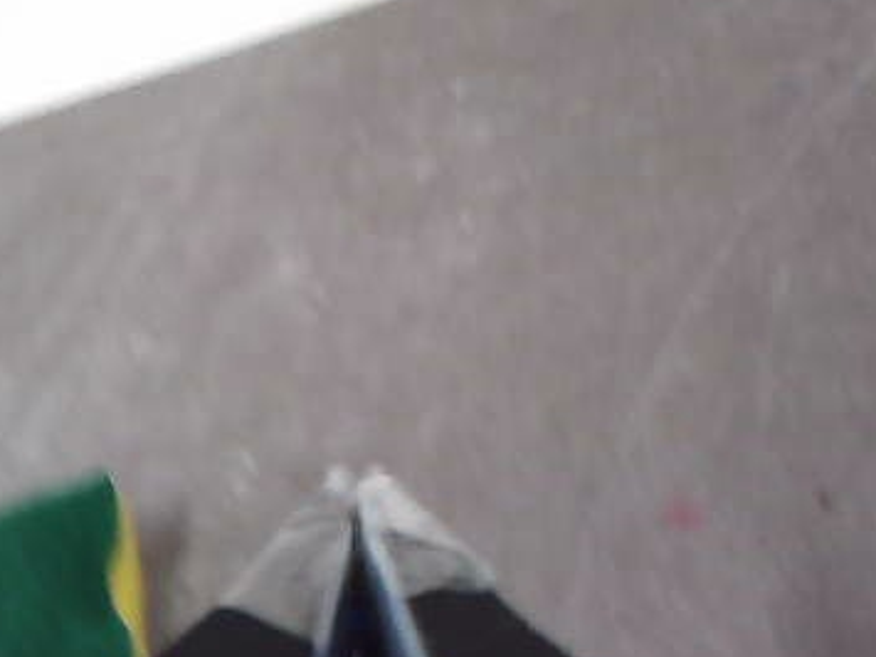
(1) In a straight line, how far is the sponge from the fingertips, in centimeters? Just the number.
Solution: 23.1
